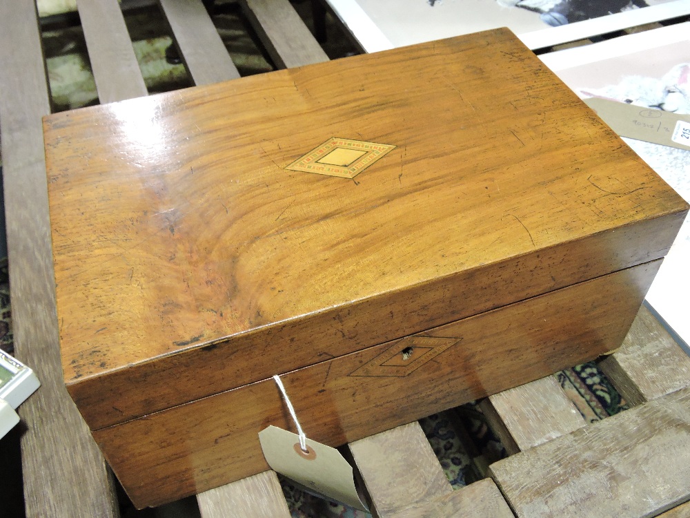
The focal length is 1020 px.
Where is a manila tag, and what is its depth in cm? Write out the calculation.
Pixel: (311, 466)
Edge pixels: (259, 433), (368, 509)
Size in pixels = sqrt((368 - 259)^2 + (509 - 433)^2) = 133 px
True size: about 7.6 cm
Depth = focal length * true size / size in pixels = 1020 * 7.6 / 133 = 58.3 cm
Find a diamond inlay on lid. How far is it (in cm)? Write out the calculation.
Pixel: (340, 157)
Edge pixels: (285, 167), (394, 148)
Size in pixels = sqrt((394 - 285)^2 + (167 - 148)^2) = 111 px
True size: about 6.6 cm
Depth = focal length * true size / size in pixels = 1020 * 6.6 / 111 = 60.6 cm
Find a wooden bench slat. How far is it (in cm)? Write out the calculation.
Pixel: (530, 414)
Edge pixels: (488, 420), (577, 410)
Size in pixels = sqrt((577 - 488)^2 + (420 - 410)^2) = 90 px
True size: about 5.7 cm
Depth = focal length * true size / size in pixels = 1020 * 5.7 / 90 = 64.6 cm
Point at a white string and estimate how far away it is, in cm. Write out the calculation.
Pixel: (292, 414)
Edge pixels: (277, 375), (307, 451)
Size in pixels = sqrt((307 - 277)^2 + (451 - 375)^2) = 82 px
True size: about 4.5 cm
Depth = focal length * true size / size in pixels = 1020 * 4.5 / 82 = 56.0 cm
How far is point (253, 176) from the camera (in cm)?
59.7
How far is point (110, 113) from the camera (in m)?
0.641
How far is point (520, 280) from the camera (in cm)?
56.8
